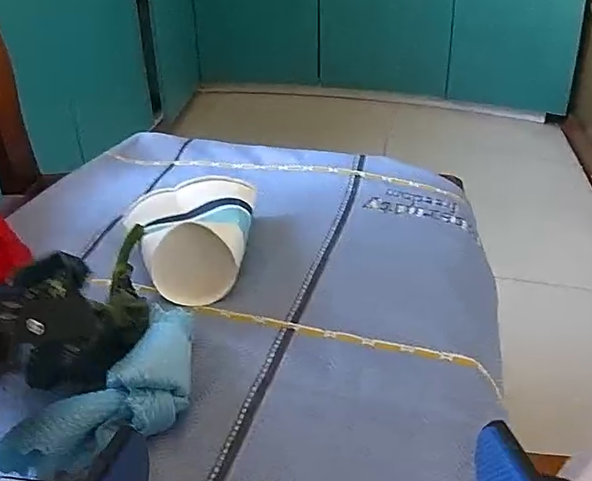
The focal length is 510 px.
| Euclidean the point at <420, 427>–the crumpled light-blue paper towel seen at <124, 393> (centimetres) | 13 |
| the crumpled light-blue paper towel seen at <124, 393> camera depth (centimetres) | 21 |
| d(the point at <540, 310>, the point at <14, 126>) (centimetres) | 89 |
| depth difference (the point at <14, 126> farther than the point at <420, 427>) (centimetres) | 20 |
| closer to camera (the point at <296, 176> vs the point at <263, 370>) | point at <263, 370> |
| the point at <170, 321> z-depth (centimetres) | 24 |
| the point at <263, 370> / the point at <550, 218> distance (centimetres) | 109 |
